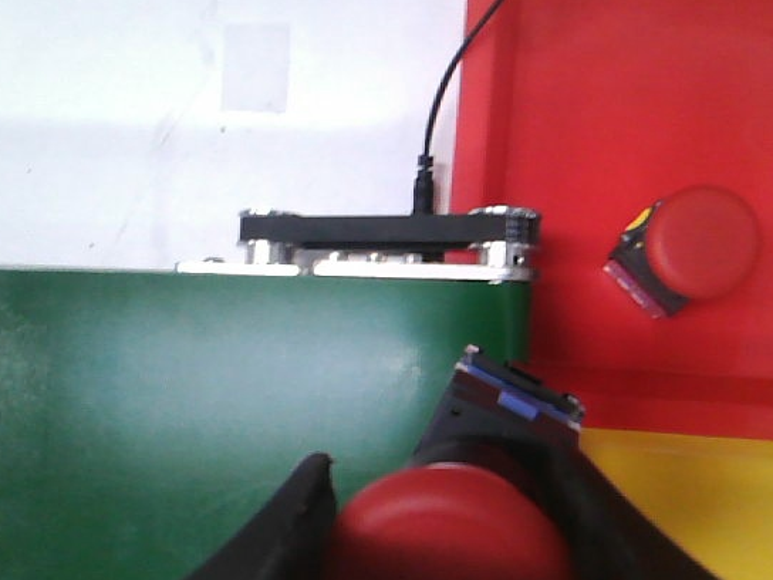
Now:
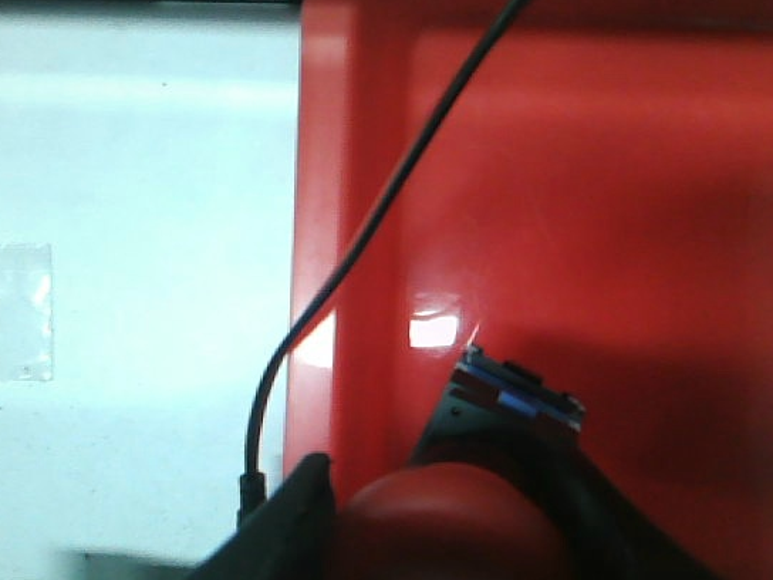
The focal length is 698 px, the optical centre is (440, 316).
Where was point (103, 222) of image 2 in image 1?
[324, 9]
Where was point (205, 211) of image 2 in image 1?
[392, 2]
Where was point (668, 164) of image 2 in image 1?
out of view
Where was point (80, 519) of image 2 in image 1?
[301, 203]
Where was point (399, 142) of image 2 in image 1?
out of view
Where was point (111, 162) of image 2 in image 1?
out of view
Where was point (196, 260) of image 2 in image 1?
[385, 34]
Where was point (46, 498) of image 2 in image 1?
[278, 189]
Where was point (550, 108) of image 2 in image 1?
out of view
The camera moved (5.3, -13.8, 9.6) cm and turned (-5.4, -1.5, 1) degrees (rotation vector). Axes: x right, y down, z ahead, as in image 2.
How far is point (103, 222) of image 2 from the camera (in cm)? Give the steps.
Same point in image 1: (324, 9)
Lens distortion: small
Corrected for the turn = (324, 9) rotated by (5.4, 1.5, -1) degrees = (331, -70)
Parallax in y = -70 − 222 = -292 px
Pixels from centre = -70 − 316 = -386 px
Depth = (focal length × move down − pixels from centre × move ahead) / parallax = (698 × (-13.8) − (-386) × 9.6) / (-292) = (-9632.4 − (-3705.6)) / (-292) = -5926.8 / (-292) = 20.3 cm
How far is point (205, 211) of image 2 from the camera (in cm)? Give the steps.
Same point in image 1: (392, 2)
Lens distortion: small
Corrected for the turn = (392, 2) rotated by (5.4, 1.5, -1) degrees = (402, -79)
Parallax in y = -79 − 211 = -290 px
Pixels from centre = -79 − 316 = -395 px
Depth = (focal length × move down − pixels from centre × move ahead) / parallax = (698 × (-13.8) − (-395) × 9.6) / (-290) = (-9632.4 − (-3792)) / (-290) = -5840.4 / (-290) = 20.1 cm
